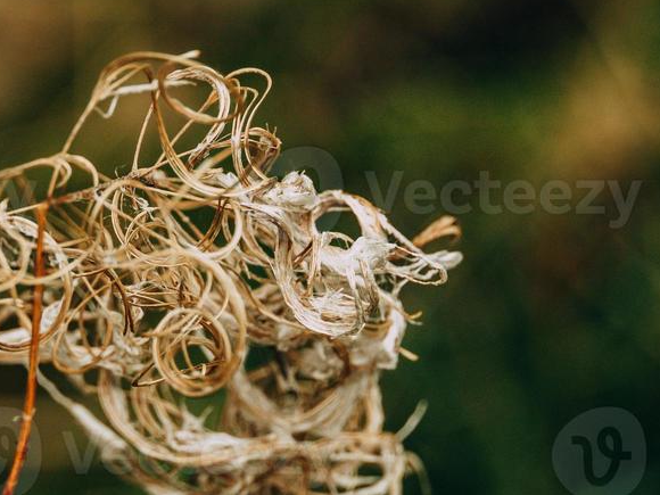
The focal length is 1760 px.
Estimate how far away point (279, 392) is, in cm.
23.6
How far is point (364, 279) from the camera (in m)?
0.21
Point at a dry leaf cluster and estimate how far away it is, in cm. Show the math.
Pixel: (200, 310)
Endpoints: (25, 164), (401, 480)
Span in pixels = sqrt((401 - 25)^2 + (480 - 164)^2) = 491 px
Real span ≈ 6.2 cm
Distance from the camera = focal length * real span / span in pixels = 1760 * 6.2 / 491 = 22.2 cm
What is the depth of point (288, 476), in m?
0.23
